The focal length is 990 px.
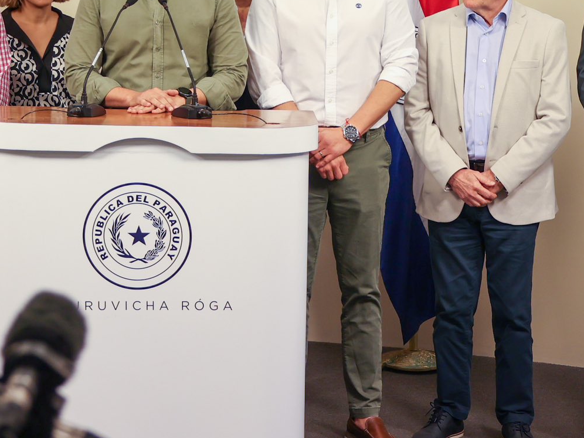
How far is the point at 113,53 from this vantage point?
9.17 feet

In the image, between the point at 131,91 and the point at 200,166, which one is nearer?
the point at 200,166

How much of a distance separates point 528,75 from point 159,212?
138 cm

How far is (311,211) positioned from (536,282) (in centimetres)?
165

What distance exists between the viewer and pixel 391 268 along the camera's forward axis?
13.4ft

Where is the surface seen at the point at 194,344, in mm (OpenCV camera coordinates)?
(-234, 299, 2357)

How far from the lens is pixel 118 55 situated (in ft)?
9.20

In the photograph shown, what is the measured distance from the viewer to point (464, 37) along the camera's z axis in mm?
3116

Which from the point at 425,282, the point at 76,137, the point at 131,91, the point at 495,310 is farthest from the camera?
the point at 425,282

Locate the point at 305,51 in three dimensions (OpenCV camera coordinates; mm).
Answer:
(40, -512, 3005)

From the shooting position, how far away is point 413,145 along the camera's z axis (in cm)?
318

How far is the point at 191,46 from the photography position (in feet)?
9.25

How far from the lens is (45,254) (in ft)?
7.59

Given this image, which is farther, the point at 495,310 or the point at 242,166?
the point at 495,310

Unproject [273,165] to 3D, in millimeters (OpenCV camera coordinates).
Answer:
(-44, -127, 2335)

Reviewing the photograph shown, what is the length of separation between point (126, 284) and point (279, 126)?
20.3 inches

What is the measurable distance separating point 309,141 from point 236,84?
54cm

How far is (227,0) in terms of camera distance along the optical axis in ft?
9.36

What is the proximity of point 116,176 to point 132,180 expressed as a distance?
1.5 inches

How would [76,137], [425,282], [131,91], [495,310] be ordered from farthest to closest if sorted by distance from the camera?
1. [425,282]
2. [495,310]
3. [131,91]
4. [76,137]

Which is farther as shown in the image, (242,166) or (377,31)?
(377,31)

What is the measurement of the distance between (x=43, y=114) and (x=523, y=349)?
167cm

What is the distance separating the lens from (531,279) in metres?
3.24
